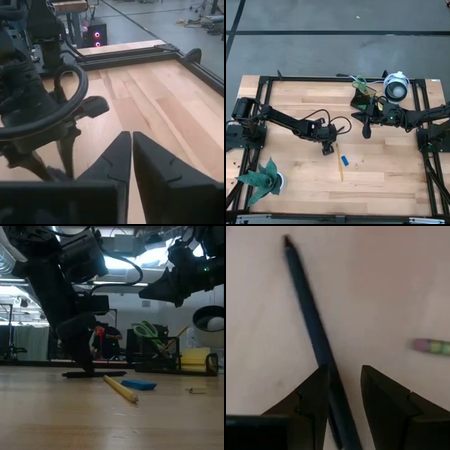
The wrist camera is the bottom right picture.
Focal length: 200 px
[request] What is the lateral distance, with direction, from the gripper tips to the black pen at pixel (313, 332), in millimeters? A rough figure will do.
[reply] 14 millimeters left
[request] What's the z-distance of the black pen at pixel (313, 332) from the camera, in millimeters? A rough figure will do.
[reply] About 101 millimeters
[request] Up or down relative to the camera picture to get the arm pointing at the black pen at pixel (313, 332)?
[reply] Up
